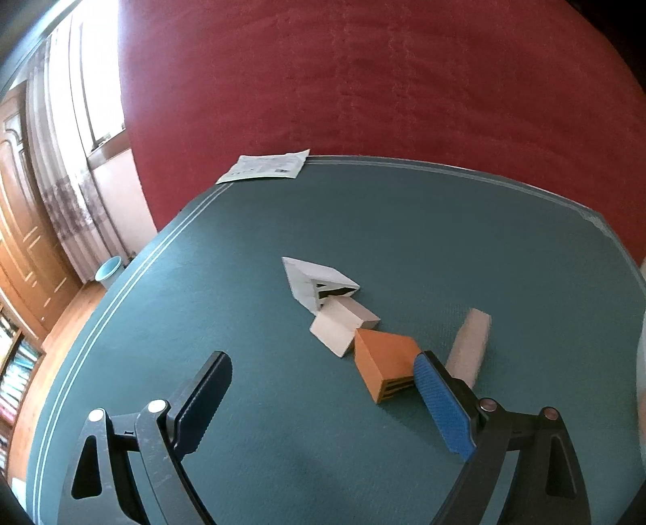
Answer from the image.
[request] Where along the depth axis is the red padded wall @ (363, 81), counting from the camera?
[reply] Depth: 12.7 in.
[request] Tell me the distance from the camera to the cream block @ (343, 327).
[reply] 5.8 in, roughly.
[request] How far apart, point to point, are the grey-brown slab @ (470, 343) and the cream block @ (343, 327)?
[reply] That's roughly 2.9 in.
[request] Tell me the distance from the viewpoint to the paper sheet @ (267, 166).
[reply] Close to 14.7 in.
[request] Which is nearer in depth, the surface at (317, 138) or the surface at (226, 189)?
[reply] The surface at (226, 189), by the look of it.
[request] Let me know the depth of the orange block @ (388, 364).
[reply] Roughly 4.4 in.
